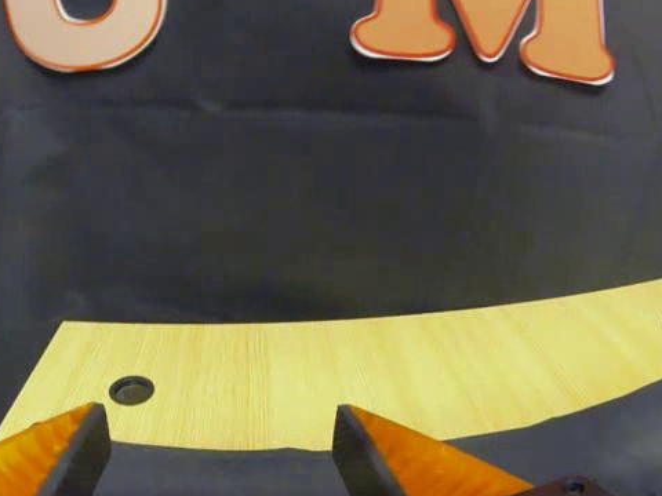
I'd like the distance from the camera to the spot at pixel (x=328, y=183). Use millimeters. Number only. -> 537
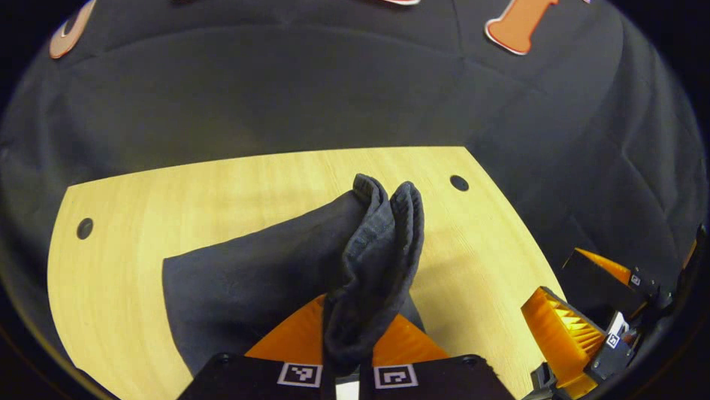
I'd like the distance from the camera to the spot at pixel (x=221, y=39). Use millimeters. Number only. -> 241
